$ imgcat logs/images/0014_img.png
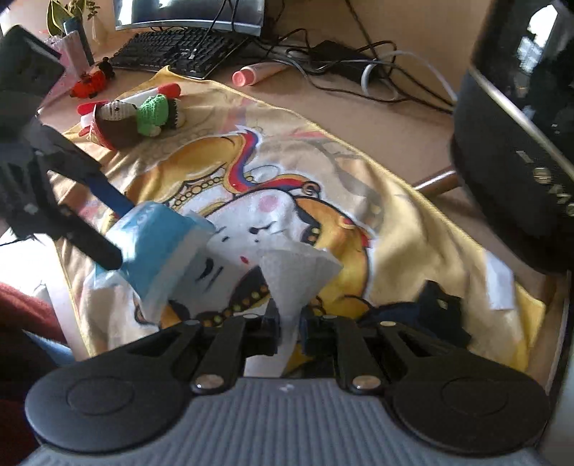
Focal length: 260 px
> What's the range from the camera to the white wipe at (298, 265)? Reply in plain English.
From the viewpoint of this photo, the white wipe at (298, 265) is 11.5 cm away.
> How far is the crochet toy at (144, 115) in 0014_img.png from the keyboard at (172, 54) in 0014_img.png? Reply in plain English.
Measured point to point, the crochet toy at (144, 115) in 0014_img.png and the keyboard at (172, 54) in 0014_img.png are 24.8 cm apart.
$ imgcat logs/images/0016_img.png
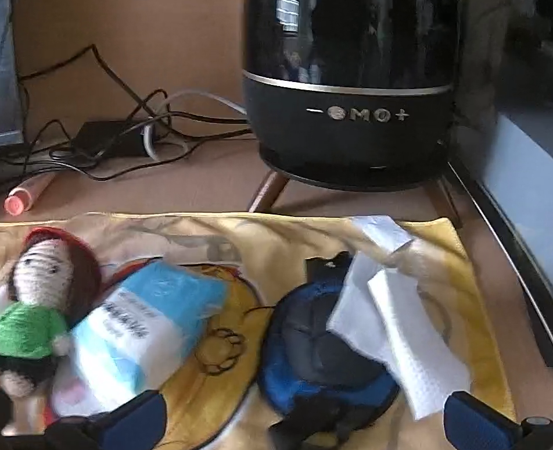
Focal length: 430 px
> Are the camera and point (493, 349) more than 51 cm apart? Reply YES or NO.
NO
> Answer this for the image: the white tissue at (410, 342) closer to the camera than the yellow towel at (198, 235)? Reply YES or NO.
YES
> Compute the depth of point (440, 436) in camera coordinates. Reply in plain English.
Looking through the camera, point (440, 436) is about 22.0 cm away.
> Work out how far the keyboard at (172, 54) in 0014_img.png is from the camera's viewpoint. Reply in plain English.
The camera is separated from the keyboard at (172, 54) in 0014_img.png by 39.9 cm.
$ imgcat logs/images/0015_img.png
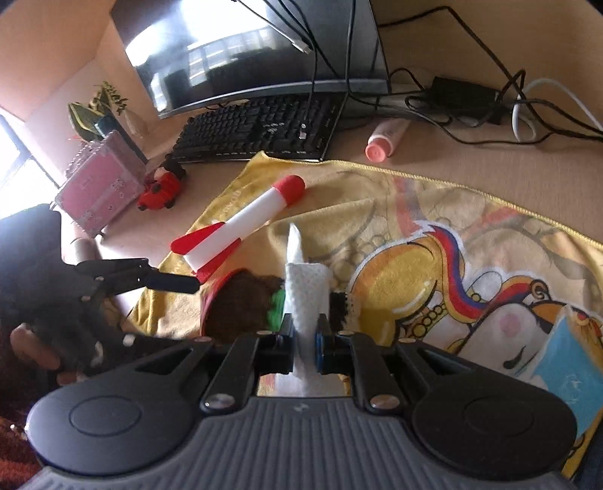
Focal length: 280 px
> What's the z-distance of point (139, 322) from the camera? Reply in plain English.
The camera is separated from point (139, 322) by 31.7 cm.
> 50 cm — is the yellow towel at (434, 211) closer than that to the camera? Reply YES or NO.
YES
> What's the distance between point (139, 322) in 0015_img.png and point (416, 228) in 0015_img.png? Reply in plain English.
The direct distance between point (139, 322) in 0015_img.png and point (416, 228) in 0015_img.png works out to 34.7 cm.
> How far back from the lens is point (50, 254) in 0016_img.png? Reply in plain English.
The range from the camera to point (50, 254) in 0016_img.png is 28.7 cm.
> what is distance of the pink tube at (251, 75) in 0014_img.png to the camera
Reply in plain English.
Looking through the camera, the pink tube at (251, 75) in 0014_img.png is about 34.5 cm away.
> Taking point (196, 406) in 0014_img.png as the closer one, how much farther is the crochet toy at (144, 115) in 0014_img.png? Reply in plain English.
The depth gap between point (196, 406) in 0014_img.png and the farther crochet toy at (144, 115) in 0014_img.png is 22.7 cm.
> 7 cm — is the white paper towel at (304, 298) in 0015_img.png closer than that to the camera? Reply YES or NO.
NO
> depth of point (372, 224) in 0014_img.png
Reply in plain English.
Point (372, 224) in 0014_img.png sits 22.8 cm from the camera.
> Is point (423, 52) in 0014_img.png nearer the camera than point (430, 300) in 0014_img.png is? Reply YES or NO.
NO
